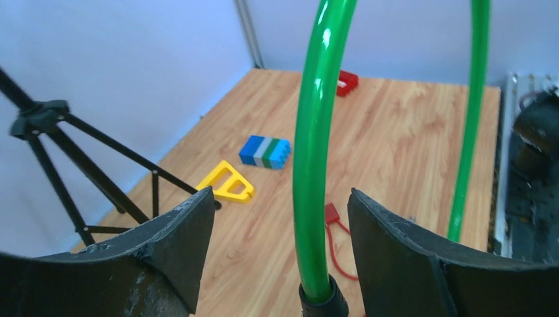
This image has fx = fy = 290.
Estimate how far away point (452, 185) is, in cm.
49.9
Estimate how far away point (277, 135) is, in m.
0.695
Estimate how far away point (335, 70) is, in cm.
8.9
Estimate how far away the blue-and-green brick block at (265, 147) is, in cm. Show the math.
Physical size ≈ 7.1 cm
Edge pixels: (263, 167), (267, 136)
Size in pixels = √((267 − 263)² + (167 − 136)²) = 31 px
Depth = focal length × physical size ÷ size in pixels = 290 × 7.1 ÷ 31 = 66.4 cm
